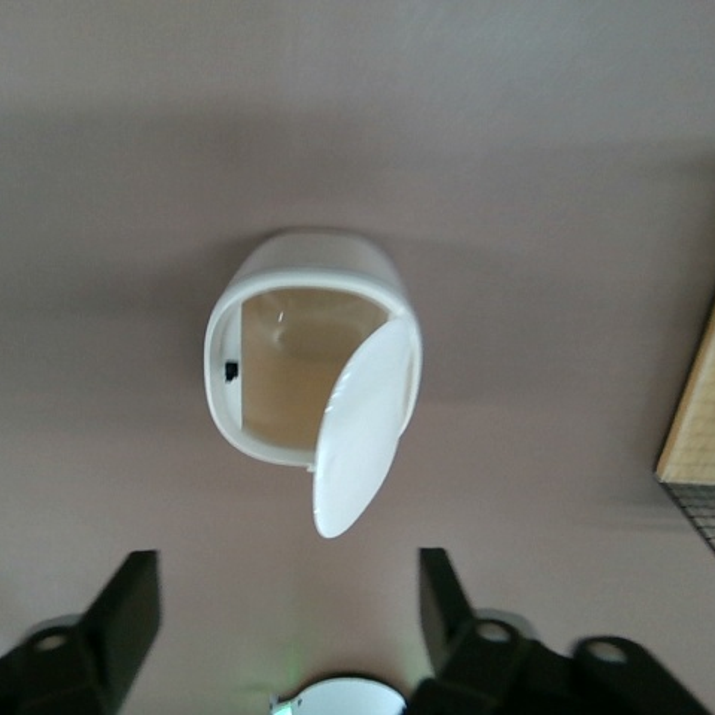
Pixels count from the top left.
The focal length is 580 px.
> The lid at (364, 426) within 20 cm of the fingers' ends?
Yep
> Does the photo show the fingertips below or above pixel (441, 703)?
Above
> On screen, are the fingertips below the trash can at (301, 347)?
Yep
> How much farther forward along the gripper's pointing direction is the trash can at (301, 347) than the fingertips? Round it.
Around 34 cm
